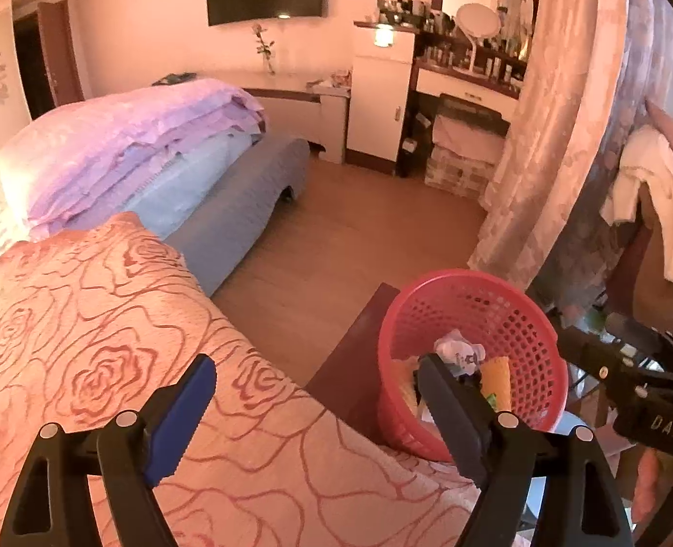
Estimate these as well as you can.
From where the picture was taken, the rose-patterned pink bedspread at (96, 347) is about 6.6 in away.
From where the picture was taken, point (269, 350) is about 33.1 in away.
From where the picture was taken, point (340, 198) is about 53.3 in away.
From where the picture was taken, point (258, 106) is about 39.6 in away.
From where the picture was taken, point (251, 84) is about 60.0 in away.
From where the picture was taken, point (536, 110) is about 24.8 in away.
